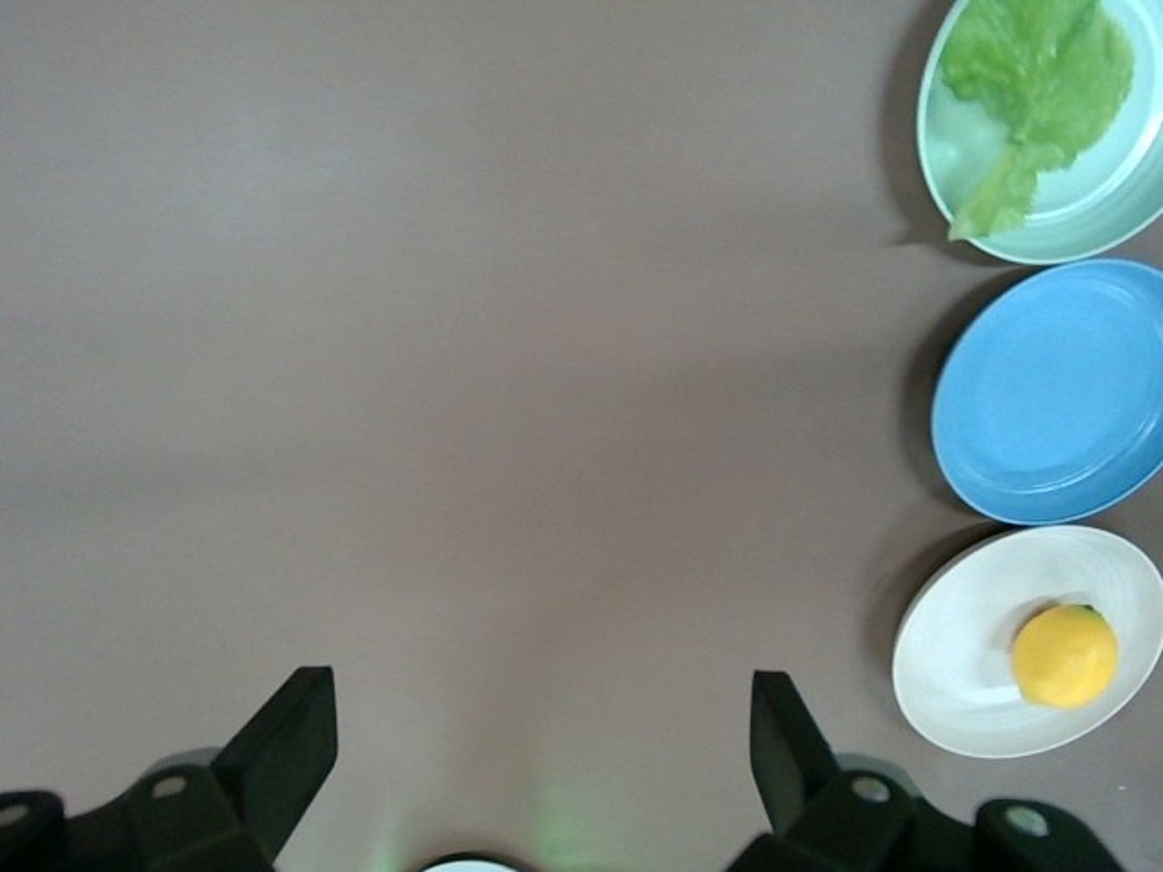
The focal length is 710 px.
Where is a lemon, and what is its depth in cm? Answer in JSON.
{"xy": [1063, 653], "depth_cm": 54.4}
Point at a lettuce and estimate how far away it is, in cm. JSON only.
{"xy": [1047, 64], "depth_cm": 43.4}
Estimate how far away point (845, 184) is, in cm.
46.8
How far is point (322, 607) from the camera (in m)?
0.56
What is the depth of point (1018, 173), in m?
0.45
